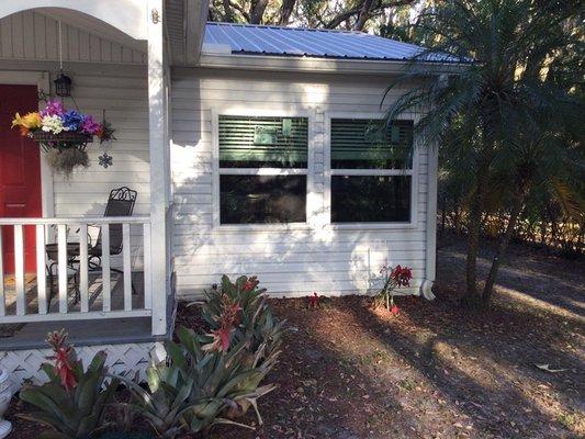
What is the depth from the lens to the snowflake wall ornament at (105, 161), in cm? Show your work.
Opposite edges: (105, 151), (105, 169)
Real span across the line of sight ~ 19.0 cm
Span in pixels = 169 - 151 = 18 px
Focal length ~ 510 px
Distance from the camera = focal length * real span / span in pixels = 510 * 19.0 / 18 = 538.3 cm
